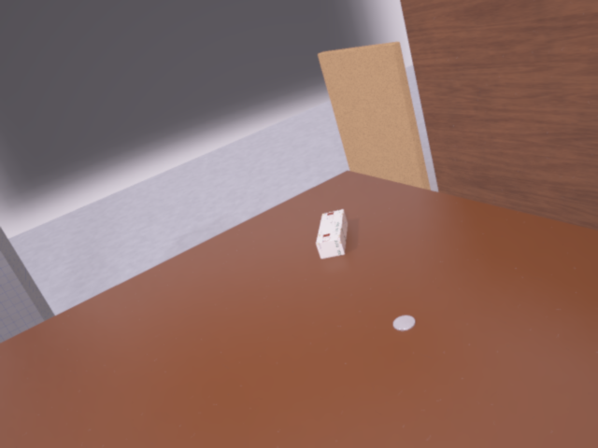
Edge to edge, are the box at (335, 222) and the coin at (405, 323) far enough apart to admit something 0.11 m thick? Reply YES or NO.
YES
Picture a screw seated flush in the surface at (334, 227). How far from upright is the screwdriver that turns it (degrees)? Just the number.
0
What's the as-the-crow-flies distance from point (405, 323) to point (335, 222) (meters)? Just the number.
0.26
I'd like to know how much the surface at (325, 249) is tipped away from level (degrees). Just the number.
90
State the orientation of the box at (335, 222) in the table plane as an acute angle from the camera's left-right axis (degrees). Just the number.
82
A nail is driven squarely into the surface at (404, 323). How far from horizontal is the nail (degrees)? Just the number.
89
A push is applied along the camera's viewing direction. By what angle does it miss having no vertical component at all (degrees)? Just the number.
23
